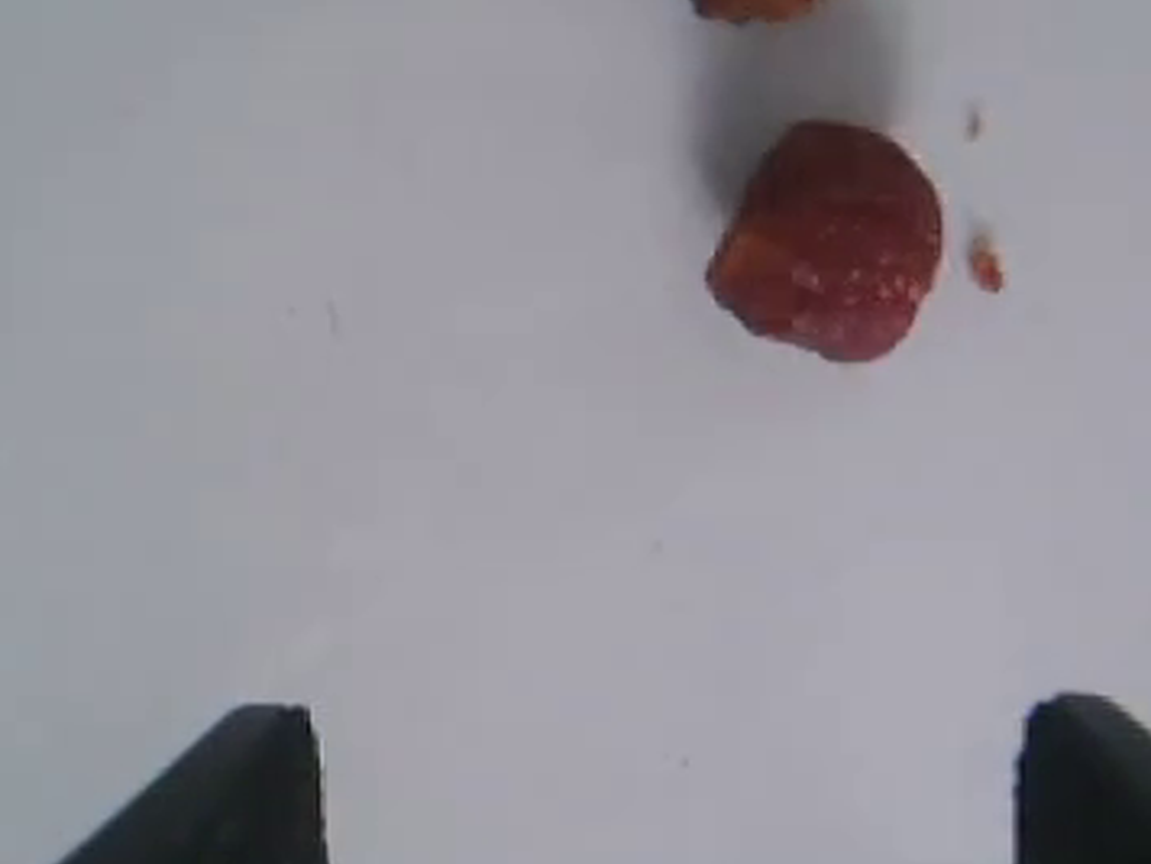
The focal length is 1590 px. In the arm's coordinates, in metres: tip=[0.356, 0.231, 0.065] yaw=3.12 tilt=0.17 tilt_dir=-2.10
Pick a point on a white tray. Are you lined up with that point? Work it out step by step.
White tray: at (114, 305)
Going straight down, the gripper lands at: (605, 502)
Gap right in the picture ~ -0.059 m
Gap up in the picture ~ 0.025 m
Picture right, in the arm's axes = (cos(yaw), sin(yaw)) = (cos(3.12), sin(3.12)) = (-1.000, 0.022)
Picture up, in the arm's axes = (-sin(yaw), cos(yaw)) = (-0.022, -1.000)
Move = gap right * picture right + gap up * picture up = -0.059 * (-1.000, 0.022) + 0.025 * (-0.022, -1.000) = (0.058, -0.026) m
Target = tip + move = (0.356, 0.231) + (0.058, -0.026) = (0.414, 0.205) m
Distance to move = sqrt(0.058**2 + (-0.026)**2) = 0.064 m
Lined up (within 0.02 m)? 0.064 >= 0.02, so no
